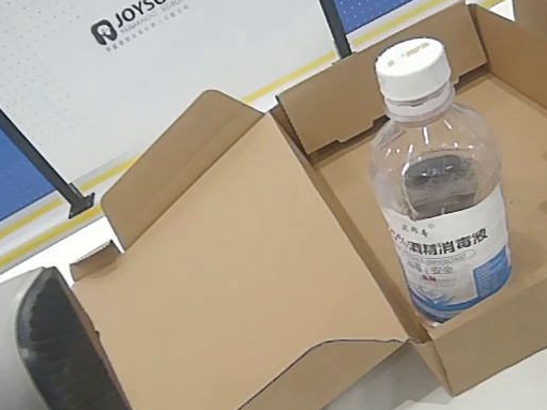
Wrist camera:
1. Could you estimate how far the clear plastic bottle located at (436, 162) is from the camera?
about 0.23 meters
